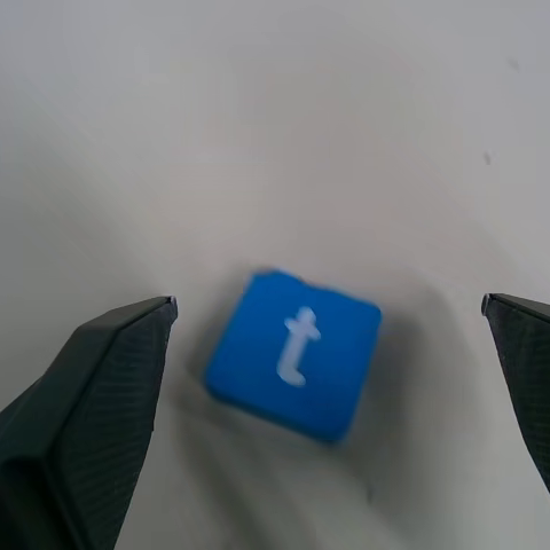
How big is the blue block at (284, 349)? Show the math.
Physical span ~ 3.2 cm
Endpoints: (226, 329), (364, 378)
Span in pixels = sqrt((364 - 226)**2 + (378 - 329)**2) = 146 px
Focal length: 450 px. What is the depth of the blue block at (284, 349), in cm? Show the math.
Distance = focal length * physical span / span in pixels = 450 * 3.2 / 146 = 9.9 cm
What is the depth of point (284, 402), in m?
0.092
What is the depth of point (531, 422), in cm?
8.2
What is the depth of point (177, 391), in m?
0.101
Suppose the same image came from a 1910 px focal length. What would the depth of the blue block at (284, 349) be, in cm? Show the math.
Distance = focal length * physical span / span in pixels = 1910 * 3.2 / 146 = 41.9 cm
